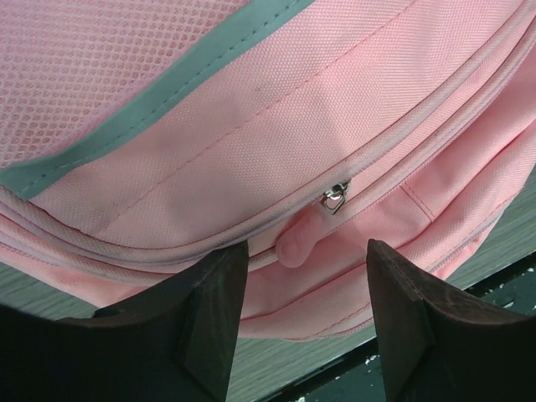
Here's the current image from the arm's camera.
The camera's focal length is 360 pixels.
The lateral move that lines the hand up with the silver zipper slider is 12 mm to the right.
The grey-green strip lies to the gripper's left.
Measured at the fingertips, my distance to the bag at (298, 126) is 54 mm.
